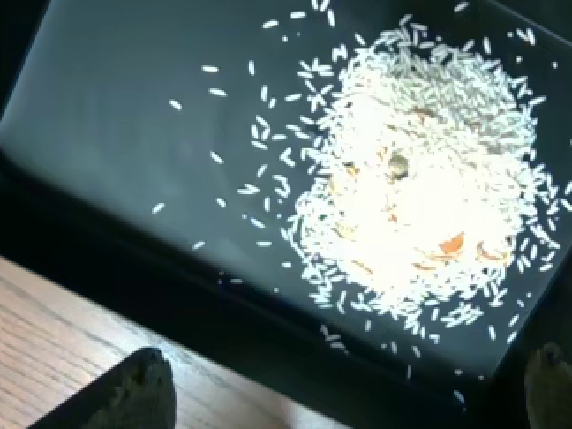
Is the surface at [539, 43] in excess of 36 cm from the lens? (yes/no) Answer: No.
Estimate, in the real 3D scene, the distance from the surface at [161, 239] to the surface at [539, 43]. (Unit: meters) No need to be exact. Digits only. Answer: 0.18
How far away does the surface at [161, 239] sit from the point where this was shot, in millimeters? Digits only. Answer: 265
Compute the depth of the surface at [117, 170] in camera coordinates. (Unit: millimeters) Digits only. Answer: 260
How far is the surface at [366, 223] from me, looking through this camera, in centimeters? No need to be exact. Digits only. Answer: 25
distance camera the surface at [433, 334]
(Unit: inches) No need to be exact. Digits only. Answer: 10
